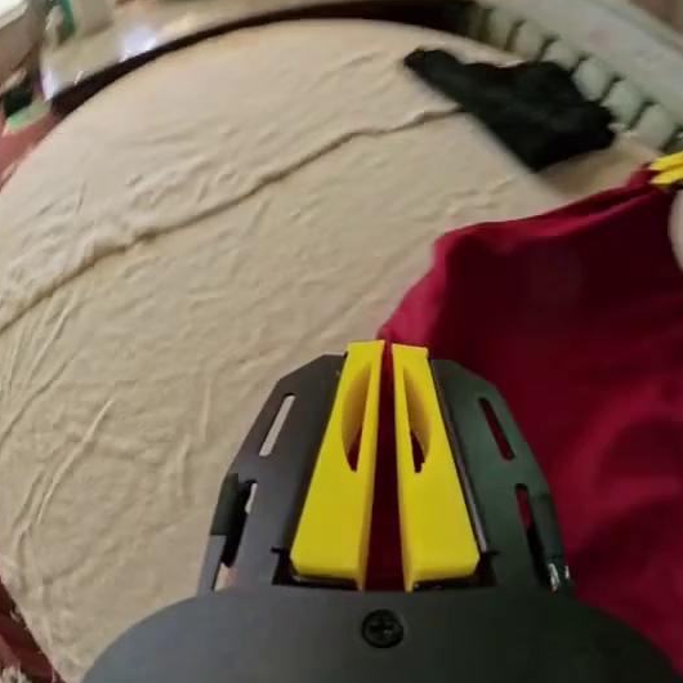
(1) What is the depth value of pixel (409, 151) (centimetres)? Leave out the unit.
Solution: 43.8
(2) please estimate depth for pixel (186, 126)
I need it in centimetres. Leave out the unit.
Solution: 44.5
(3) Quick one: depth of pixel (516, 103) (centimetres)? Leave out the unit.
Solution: 43.1
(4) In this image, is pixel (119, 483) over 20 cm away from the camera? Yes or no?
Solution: yes
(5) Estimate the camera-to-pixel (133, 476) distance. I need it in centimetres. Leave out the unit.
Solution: 25.7
